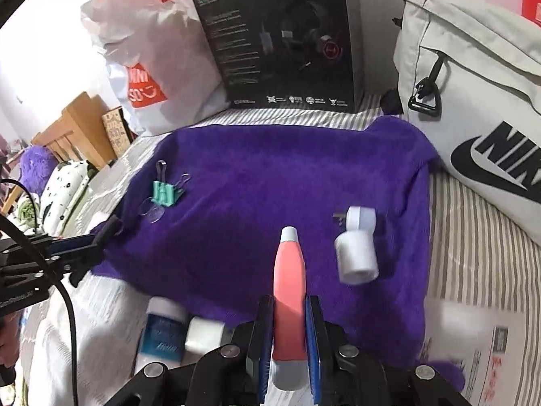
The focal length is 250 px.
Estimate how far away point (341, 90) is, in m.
0.291
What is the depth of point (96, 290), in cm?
23.6
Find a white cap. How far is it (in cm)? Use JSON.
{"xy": [356, 258], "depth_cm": 16.8}
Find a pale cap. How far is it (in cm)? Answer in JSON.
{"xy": [289, 235], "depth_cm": 13.9}
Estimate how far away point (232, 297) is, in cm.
19.9
